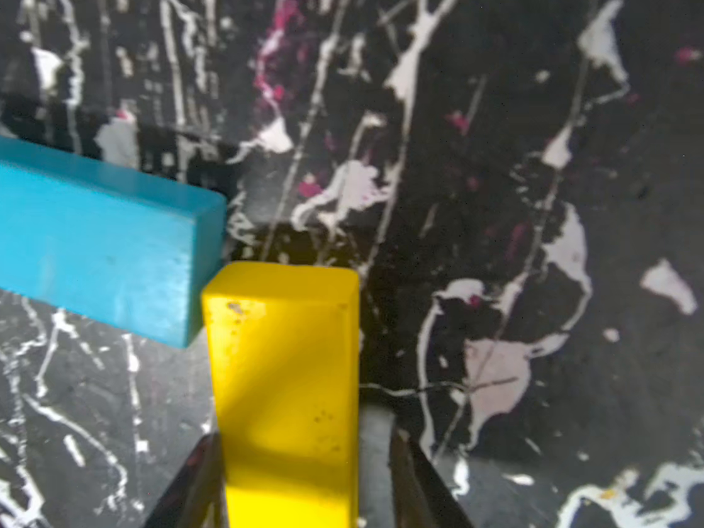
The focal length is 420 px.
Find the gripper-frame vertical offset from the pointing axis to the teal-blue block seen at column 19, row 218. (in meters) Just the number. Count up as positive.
0.047
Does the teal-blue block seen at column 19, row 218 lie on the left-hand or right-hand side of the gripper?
left
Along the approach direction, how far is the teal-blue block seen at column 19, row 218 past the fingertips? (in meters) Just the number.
0.016
